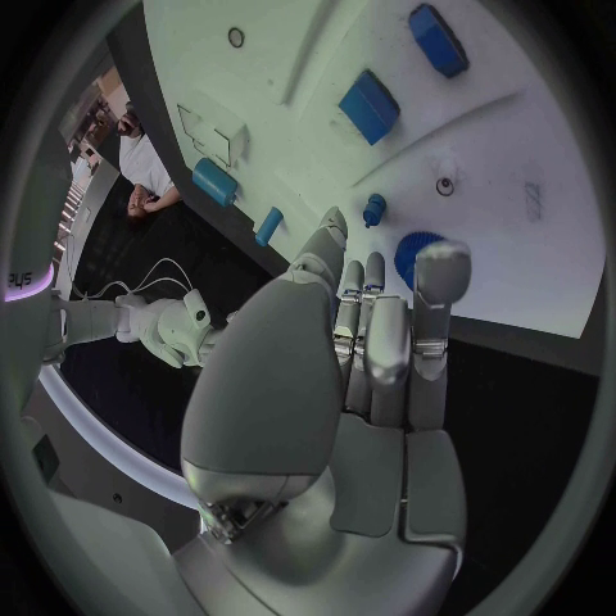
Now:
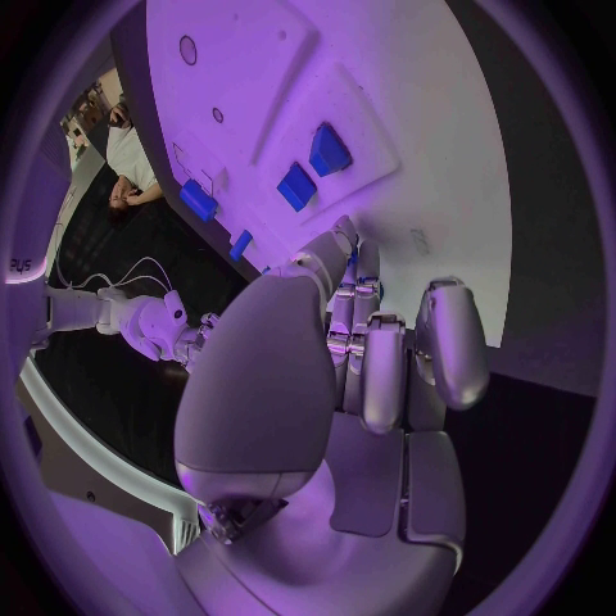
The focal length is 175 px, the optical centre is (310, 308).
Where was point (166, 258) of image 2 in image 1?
[188, 260]
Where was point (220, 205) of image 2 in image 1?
[239, 185]
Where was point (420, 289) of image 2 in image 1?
[516, 269]
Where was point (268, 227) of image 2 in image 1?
[306, 199]
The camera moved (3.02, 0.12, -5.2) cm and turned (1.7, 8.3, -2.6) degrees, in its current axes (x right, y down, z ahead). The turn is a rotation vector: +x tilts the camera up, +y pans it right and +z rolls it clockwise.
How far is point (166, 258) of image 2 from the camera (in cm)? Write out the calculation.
In image 1: (188, 260)
Lens distortion: too large to triangulate
Estimated depth ~ 91.0 cm
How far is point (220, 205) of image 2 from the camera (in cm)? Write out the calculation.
In image 1: (239, 185)
Lens distortion: too large to triangulate
Estimated depth ~ 24.7 cm
